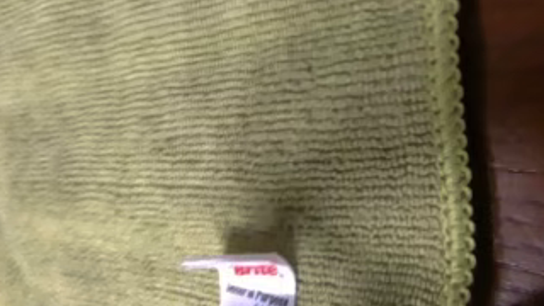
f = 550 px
<question>Between point (362, 55) and point (345, 148), how far is it? (Unit: centimetres) Number only.</question>
<answer>1.7</answer>
<question>So how far away from us is point (446, 177) in this picture? (Unit: centimetres) Number only.</question>
<answer>9.1</answer>
<question>Find the difference in distance from the camera, point (257, 215) versus point (437, 48). (Unit: centimetres) Number only.</question>
<answer>2.5</answer>
